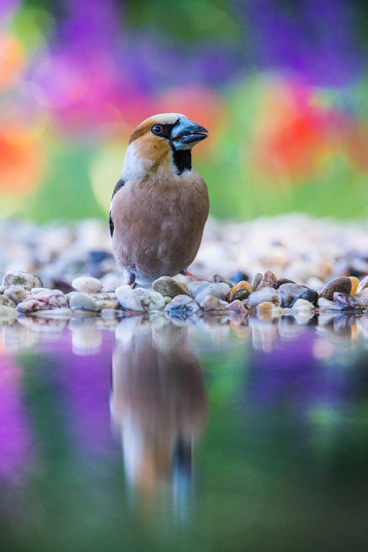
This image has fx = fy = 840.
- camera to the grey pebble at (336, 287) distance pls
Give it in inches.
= 23.3
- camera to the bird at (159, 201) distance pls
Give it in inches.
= 23.5
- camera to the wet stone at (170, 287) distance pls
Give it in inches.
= 23.2
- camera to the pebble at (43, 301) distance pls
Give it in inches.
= 22.3
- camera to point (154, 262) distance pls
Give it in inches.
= 24.5
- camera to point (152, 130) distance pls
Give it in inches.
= 24.0
